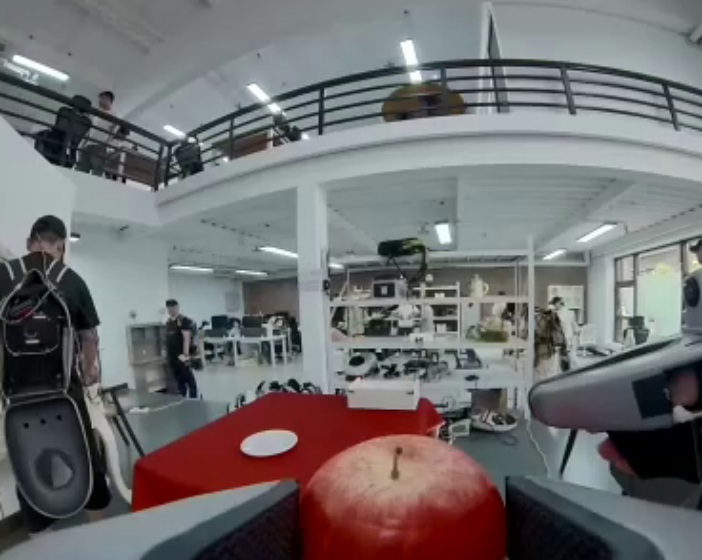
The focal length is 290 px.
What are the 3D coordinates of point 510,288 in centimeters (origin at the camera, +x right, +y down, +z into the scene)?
(335.3, 8.5, 554.7)

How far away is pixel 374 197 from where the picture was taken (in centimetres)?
404.9

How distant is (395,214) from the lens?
15.586 ft

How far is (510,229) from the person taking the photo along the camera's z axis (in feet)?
16.446

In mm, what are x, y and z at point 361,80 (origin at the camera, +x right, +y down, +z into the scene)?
(49, -2344, 3185)

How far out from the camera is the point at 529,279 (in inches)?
87.29

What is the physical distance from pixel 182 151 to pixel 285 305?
395.8cm

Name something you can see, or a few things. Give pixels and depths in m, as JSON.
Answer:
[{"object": "apple", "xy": [403, 541], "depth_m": 0.056}]

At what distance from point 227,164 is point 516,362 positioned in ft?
13.107

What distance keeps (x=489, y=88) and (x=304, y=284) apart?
279.3 centimetres

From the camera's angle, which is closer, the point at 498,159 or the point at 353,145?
the point at 498,159

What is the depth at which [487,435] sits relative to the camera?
194.2cm

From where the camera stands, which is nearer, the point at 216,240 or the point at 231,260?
the point at 216,240

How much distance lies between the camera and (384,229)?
5.630 m

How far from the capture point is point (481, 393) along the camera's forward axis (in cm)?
257.8

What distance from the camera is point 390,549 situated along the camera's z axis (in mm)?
55

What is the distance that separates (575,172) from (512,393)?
2405 millimetres

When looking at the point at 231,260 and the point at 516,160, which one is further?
the point at 231,260
